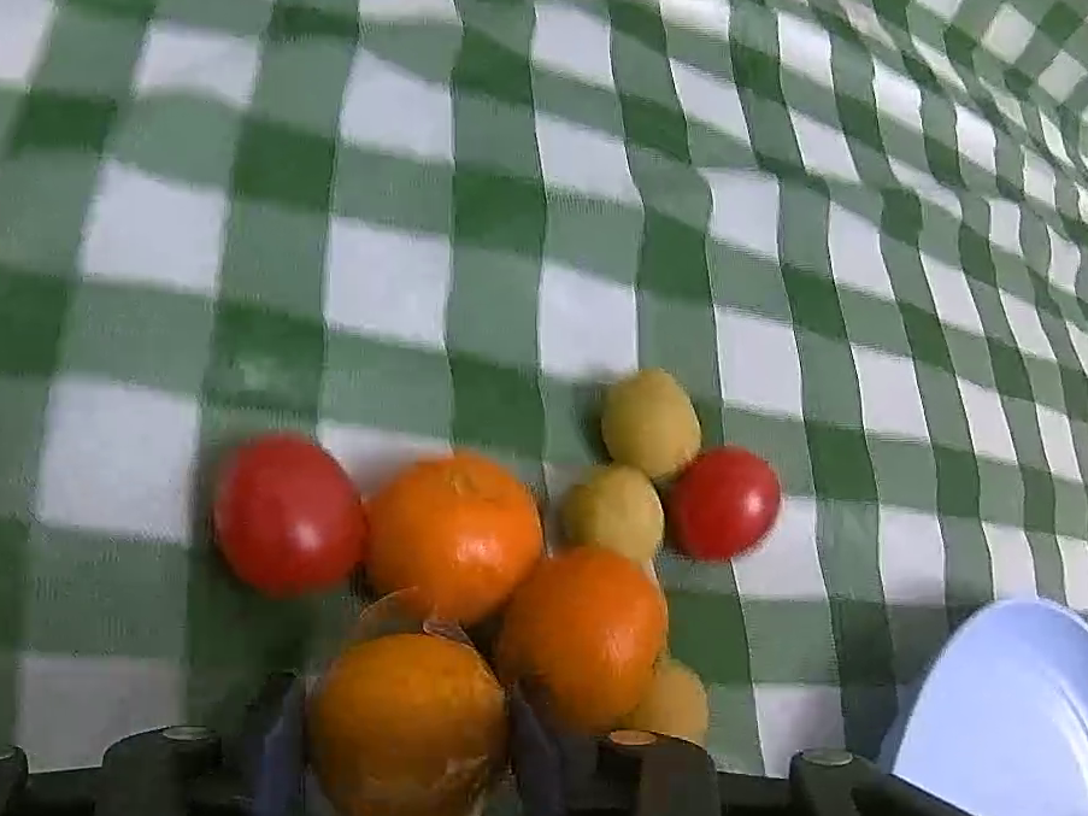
Could you tell me whether the yellow-green fruit at [648, 422] would fit into a gap 1 centimetre wide? True or false? False
Compute the norm of the vector from the green checked cloth at [380, 63] to the tan fruit at [675, 705]. Use cm. Round it. 20 centimetres
What's the camera depth reading for the blue plate at [1023, 727] in cm? Round it. 25 centimetres
Tell which is farther away: the tan fruit at [675, 705] or the yellow-green fruit at [648, 422]. The yellow-green fruit
